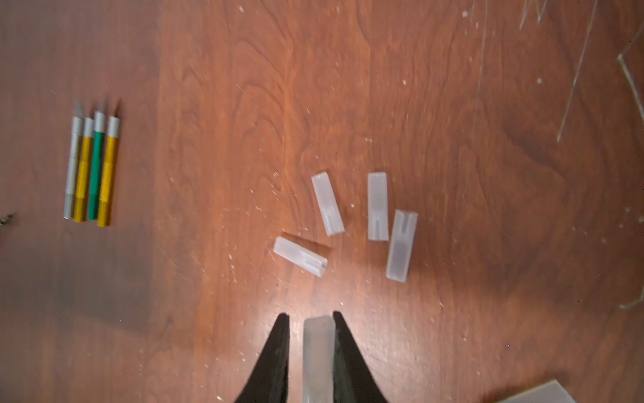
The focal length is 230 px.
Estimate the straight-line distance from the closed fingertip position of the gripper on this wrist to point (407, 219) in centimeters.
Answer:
7.9

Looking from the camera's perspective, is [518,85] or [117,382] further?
[117,382]

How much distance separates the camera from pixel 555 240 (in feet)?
0.386

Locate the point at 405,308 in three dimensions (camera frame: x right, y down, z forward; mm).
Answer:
(59, 64, 142)

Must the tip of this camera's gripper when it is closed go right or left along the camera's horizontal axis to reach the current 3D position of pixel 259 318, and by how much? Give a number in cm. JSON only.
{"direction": "left", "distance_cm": 4.2}

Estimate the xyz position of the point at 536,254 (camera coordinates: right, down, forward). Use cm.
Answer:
(12.1, 2.8, 12.0)

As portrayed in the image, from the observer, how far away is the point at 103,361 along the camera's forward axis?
245 millimetres

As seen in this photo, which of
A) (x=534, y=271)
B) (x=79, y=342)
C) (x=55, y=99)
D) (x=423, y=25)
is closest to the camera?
(x=534, y=271)

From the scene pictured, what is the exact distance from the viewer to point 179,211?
213 millimetres

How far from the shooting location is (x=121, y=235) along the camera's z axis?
0.241 metres

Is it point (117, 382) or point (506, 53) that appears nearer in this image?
point (506, 53)

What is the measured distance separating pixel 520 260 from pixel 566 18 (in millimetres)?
121

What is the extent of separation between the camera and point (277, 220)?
0.176 meters

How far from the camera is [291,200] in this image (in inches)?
6.80

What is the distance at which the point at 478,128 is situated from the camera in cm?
13.1

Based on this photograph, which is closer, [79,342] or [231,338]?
[231,338]

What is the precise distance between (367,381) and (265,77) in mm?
192

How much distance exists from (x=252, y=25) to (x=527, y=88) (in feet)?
0.648

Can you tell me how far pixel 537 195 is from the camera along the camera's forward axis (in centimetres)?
12.1

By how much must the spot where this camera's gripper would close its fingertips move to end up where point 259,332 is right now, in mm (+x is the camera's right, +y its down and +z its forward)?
(-41, 48, 83)

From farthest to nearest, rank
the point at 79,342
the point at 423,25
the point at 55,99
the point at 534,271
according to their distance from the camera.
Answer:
the point at 55,99
the point at 79,342
the point at 423,25
the point at 534,271

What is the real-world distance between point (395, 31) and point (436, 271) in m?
0.145

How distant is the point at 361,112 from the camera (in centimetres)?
15.6

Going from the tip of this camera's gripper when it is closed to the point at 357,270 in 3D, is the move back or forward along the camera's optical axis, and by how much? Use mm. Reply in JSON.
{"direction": "forward", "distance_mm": 58}

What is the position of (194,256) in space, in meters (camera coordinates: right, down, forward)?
(-0.106, 0.050, 0.205)

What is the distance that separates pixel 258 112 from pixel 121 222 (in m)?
0.192

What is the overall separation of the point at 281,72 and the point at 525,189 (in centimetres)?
17.5
